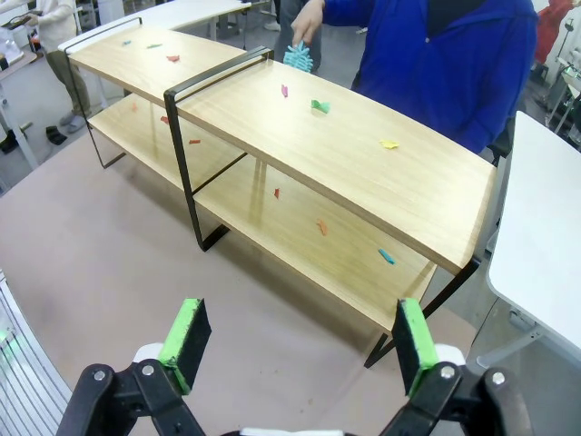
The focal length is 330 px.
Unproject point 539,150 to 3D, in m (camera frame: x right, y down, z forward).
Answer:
(1.096, -0.327, 1.130)

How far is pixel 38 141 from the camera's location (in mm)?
2030

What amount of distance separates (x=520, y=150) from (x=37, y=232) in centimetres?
167.8

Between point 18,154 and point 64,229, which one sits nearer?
point 64,229

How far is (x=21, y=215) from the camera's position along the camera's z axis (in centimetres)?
67.3

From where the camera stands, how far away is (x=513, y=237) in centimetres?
79.2

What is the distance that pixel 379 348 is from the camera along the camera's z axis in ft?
1.797

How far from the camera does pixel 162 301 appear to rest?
58.7 cm

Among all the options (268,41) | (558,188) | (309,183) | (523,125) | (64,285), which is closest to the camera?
(309,183)

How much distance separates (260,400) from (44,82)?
3.940 metres

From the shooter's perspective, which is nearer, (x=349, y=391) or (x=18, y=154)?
(x=349, y=391)

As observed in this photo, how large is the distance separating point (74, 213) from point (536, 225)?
1321 millimetres

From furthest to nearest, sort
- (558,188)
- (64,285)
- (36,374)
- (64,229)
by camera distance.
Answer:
(558,188), (64,229), (64,285), (36,374)

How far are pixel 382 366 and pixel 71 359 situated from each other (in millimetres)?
584

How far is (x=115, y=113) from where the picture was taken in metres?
0.687

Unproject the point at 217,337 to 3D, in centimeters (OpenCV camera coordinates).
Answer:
(-13.2, 20.2, 55.6)

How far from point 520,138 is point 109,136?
4.991ft

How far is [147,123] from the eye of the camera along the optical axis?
2.186 ft

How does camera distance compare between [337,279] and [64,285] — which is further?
[64,285]

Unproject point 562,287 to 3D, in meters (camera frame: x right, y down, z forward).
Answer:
(0.774, 0.179, 0.696)

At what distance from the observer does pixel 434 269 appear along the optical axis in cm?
49.1

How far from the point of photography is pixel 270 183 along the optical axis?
0.577 meters

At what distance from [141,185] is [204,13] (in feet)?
4.706
